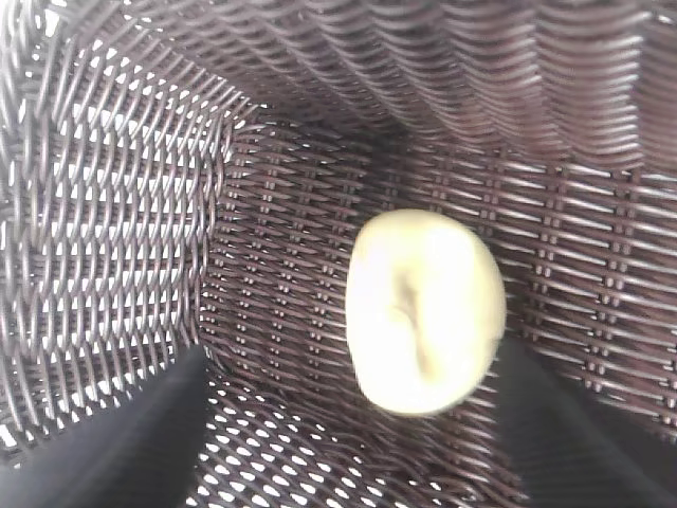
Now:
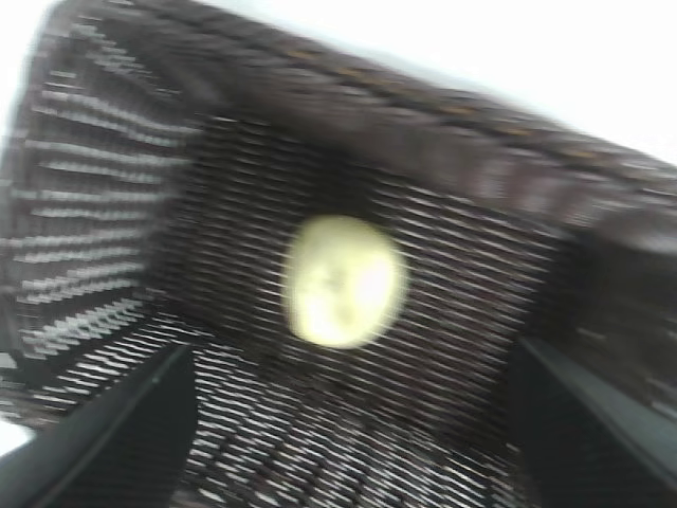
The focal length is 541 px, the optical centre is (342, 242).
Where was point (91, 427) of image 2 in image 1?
on the gripper
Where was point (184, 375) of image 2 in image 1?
on the gripper
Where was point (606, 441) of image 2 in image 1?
on the gripper
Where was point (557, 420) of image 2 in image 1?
on the gripper
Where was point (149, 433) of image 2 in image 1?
on the gripper
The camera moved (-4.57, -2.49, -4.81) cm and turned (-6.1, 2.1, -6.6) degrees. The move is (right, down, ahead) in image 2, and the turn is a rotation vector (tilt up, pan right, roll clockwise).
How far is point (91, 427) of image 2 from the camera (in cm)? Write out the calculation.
In image 1: it moves with the camera, so can't triangulate
Estimated depth ≈ 8.4 cm
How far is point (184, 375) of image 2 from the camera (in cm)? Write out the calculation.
In image 1: it moves with the camera, so can't triangulate
Estimated depth ≈ 11.4 cm
